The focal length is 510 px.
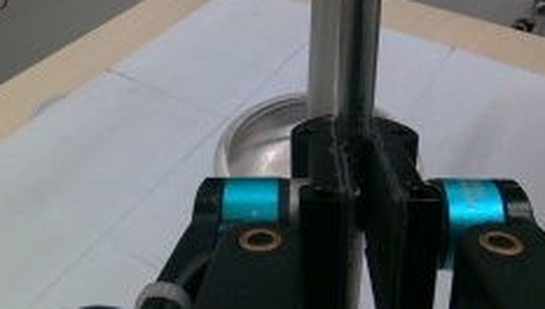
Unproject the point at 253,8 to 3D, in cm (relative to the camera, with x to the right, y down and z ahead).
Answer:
(-1.9, -15.4, 53.2)

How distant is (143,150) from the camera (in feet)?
1.25

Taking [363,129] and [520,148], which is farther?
[520,148]

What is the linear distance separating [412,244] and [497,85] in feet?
1.33

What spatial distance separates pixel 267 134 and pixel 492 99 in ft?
0.64

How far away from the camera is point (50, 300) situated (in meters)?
0.30

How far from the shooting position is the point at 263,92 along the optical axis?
1.410ft

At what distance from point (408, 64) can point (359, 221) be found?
1.276 ft

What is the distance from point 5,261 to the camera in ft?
1.04

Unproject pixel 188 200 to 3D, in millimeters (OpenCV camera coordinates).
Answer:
(-56, 30, 347)

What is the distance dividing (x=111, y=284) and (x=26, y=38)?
1.64 metres

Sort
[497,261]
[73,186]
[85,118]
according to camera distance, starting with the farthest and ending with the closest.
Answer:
[85,118] > [73,186] > [497,261]

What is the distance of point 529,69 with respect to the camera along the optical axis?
0.47 meters

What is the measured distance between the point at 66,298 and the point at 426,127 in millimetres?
277

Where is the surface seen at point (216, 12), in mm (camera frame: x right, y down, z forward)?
(-58, -148, 528)

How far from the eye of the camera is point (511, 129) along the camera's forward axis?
0.39m

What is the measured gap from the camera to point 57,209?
0.34 m

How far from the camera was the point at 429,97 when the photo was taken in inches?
16.59

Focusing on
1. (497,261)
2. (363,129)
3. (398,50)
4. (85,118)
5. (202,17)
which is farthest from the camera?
(202,17)

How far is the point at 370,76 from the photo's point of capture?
0.09 metres

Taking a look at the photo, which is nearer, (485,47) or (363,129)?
(363,129)

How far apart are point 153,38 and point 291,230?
0.49 m

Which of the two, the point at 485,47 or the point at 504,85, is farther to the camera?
the point at 485,47
